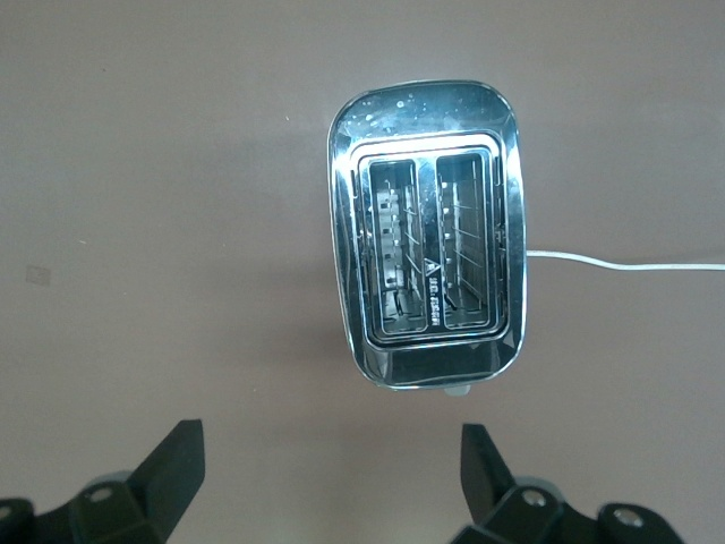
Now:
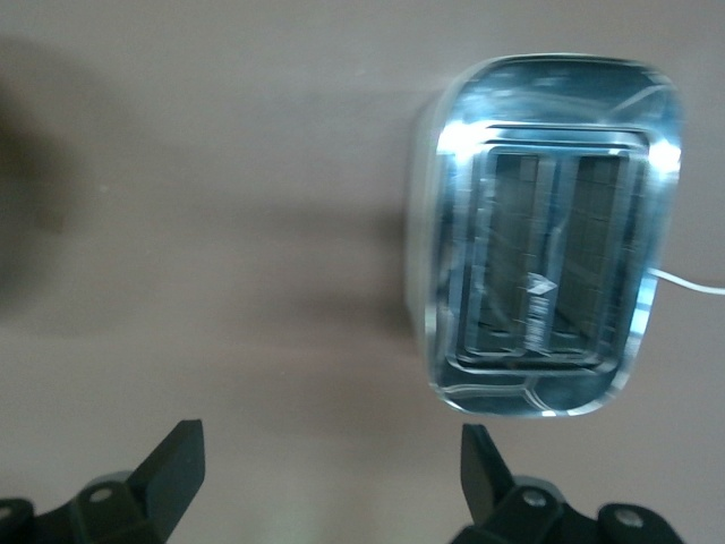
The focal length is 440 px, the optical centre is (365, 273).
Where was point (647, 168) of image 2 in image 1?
[498, 161]
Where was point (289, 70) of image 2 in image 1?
[228, 124]
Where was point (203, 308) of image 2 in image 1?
[178, 337]
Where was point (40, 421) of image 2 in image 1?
[41, 459]
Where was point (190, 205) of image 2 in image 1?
[158, 247]
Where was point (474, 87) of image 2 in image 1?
[347, 116]
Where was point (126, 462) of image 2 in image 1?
hidden
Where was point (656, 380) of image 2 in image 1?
[599, 356]
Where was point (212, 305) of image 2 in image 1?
[185, 333]
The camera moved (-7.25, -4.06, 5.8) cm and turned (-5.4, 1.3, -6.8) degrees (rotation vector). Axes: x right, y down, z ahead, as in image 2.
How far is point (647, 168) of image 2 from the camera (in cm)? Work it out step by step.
Same point in image 1: (498, 161)
Lens distortion: small
Corrected for the turn = (498, 161) rotated by (5.4, -1.3, 6.8) degrees = (506, 133)
Disparity in x = 506 − 647 = -141 px
Pixels from centre = 506 − 365 = 141 px
Depth = (focal length × move right − pixels from centre × move ahead) / disparity = (440 × (-7.25) − 141 × 5.8) / (-141) = (-3190 − 817.8) / (-141) = -4007.8 / (-141) = 28.4 cm
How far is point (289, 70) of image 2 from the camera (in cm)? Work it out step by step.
Same point in image 1: (228, 124)
Lens distortion: small
Corrected for the turn = (228, 124) rotated by (5.4, -1.3, 6.8) degrees = (233, 58)
Disparity in x = 233 − 289 = -56 px
Pixels from centre = 233 − 365 = -132 px
Depth = (focal length × move right − pixels from centre × move ahead) / disparity = (440 × (-7.25) − (-132) × 5.8) / (-56) = (-3190 − (-765.6)) / (-56) = -2424.4 / (-56) = 43.3 cm
